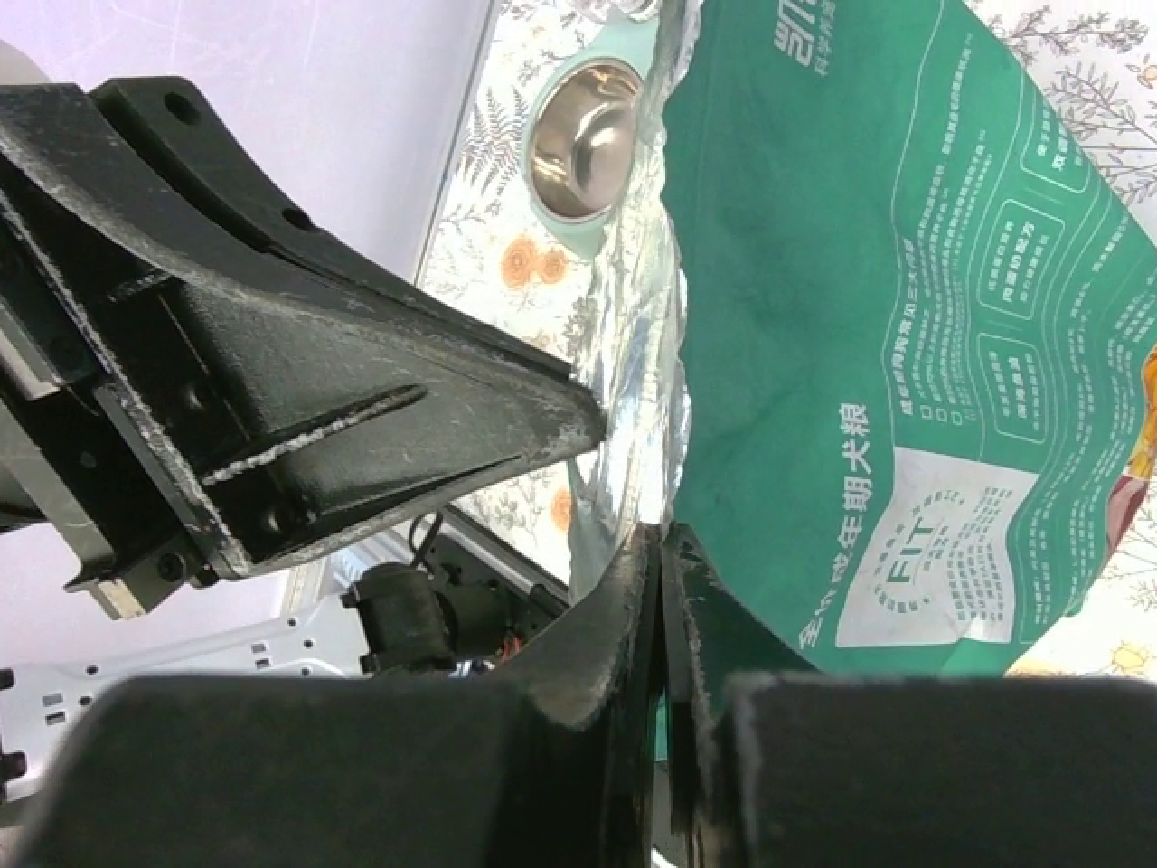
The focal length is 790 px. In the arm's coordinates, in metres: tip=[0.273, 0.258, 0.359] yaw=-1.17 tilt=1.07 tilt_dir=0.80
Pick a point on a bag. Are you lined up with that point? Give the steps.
Bag: pixel (928, 351)
Where the gripper would land if lowered vertically: (732, 533)
Gap right in the picture ≈ 0.026 m
Gap up in the picture ≈ 0.046 m
Picture right, in the arm's axes = (cos(yaw), sin(yaw)) = (cos(-1.17), sin(-1.17)) = (0.390, -0.921)
Picture up, in the arm's axes = (-sin(yaw), cos(yaw)) = (0.921, 0.390)
Move = gap right × picture right + gap up × picture up = 0.026 × (0.390, -0.921) + 0.046 × (0.921, 0.390) = (0.053, -0.006) m
New position = tip + move = (0.273, 0.258) + (0.053, -0.006) = (0.326, 0.252) m
Length of the move = √(0.053² + (-0.006)²) = 0.053 m
Lined up (within 0.02 m)? 0.053 ≥ 0.02, so no
